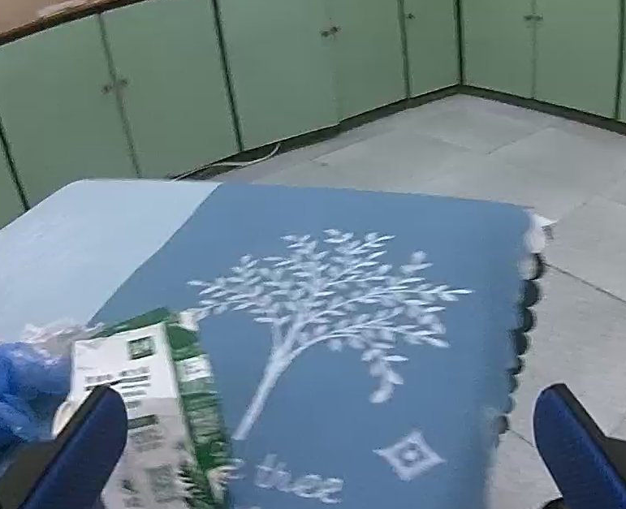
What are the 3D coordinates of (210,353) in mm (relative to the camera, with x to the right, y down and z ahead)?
(-69, 66, 325)

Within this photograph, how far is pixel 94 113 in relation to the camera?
155.8cm

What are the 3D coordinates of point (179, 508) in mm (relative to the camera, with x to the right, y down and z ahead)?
(-63, 118, 205)

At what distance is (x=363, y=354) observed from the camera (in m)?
0.307

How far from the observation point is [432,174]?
67.35 inches

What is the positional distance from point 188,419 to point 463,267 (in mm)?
237

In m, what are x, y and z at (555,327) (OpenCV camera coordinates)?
(0.529, 0.160, 0.988)

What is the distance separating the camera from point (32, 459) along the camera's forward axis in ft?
0.258

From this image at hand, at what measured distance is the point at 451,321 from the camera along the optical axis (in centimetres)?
31.7

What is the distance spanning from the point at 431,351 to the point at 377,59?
6.883 feet

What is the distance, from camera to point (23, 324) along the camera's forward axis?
380mm

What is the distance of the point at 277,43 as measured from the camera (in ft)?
6.044

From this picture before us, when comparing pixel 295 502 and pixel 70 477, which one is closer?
pixel 70 477

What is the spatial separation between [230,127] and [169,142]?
254 millimetres

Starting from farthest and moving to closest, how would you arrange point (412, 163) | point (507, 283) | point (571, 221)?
point (412, 163) > point (571, 221) > point (507, 283)

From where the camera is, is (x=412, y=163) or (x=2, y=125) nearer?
(x=2, y=125)

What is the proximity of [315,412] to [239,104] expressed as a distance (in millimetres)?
1759

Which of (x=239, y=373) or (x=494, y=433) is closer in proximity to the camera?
(x=494, y=433)

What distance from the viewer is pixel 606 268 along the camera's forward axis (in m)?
1.122

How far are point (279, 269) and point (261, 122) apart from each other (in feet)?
5.422

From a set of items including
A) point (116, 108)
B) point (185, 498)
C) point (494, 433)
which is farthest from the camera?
point (116, 108)

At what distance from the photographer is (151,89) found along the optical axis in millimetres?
1647

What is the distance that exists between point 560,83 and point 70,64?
206.7cm
